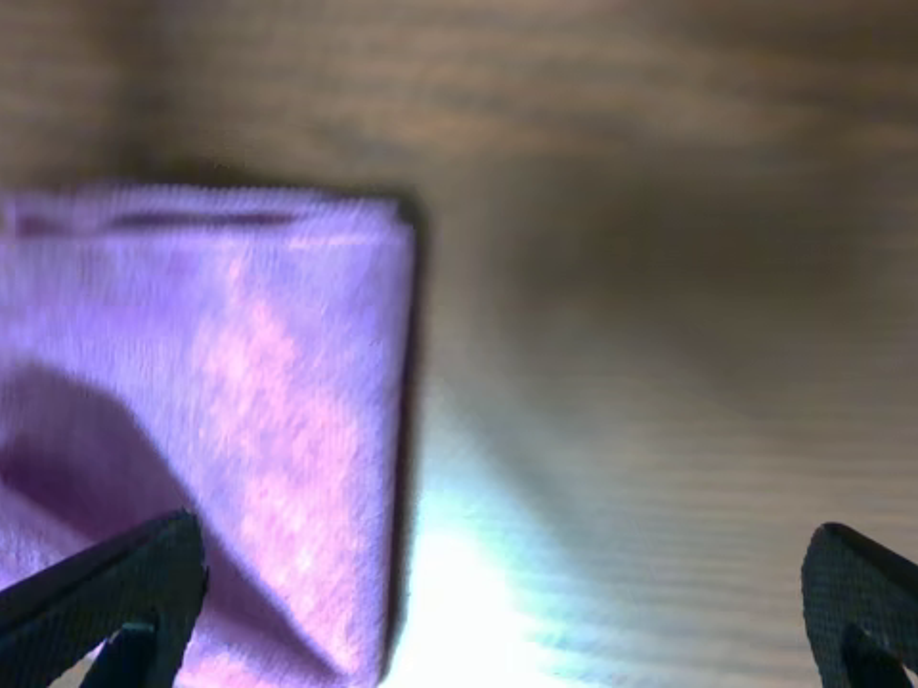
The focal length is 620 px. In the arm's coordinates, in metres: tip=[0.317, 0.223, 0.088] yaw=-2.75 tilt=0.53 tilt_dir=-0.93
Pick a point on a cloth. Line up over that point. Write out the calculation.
Cloth: at (182, 421)
Spot straight below the gripper: (546, 479)
Gap right in the image ≈ -0.110 m
Gap up in the image ≈ 0.017 m
Image right, in the arm's axes = (cos(yaw), sin(yaw)) = (cos(-2.75), sin(-2.75)) = (-0.924, -0.382)
Image up, in the arm's axes = (-sin(yaw), cos(yaw)) = (0.382, -0.924)
Move = gap right × image right + gap up × image up = -0.110 × (-0.924, -0.382) + 0.017 × (0.382, -0.924) = (0.108, 0.026) m
Goal = tip + move = (0.317, 0.223) + (0.108, 0.026) = (0.425, 0.249) m
Length of the move = √(0.108² + 0.026²) = 0.111 m
Lined up already (within 0.02 m)? 0.111 ≥ 0.02, so no
